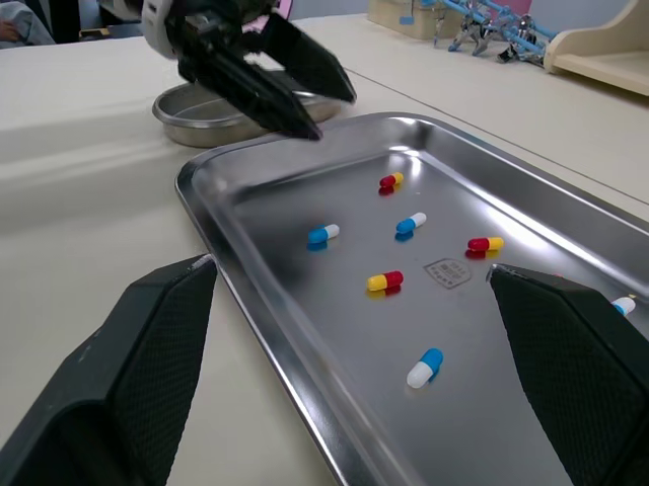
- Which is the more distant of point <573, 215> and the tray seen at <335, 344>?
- point <573, 215>
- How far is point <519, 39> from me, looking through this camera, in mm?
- 524 mm
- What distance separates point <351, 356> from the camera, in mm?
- 170 mm
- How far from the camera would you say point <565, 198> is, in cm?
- 23.4 cm
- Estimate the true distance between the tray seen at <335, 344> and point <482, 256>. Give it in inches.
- 4.1 in
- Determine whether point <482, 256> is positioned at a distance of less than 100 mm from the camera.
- no
